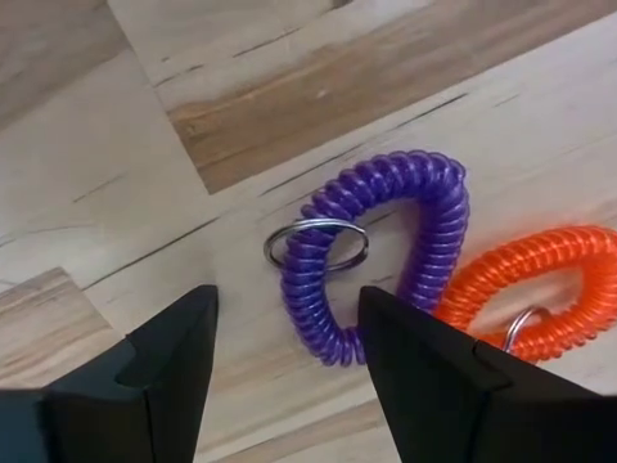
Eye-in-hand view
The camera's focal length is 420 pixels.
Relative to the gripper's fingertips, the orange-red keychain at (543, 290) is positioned 6.8cm right, 0.3cm up and 0.5cm forward.
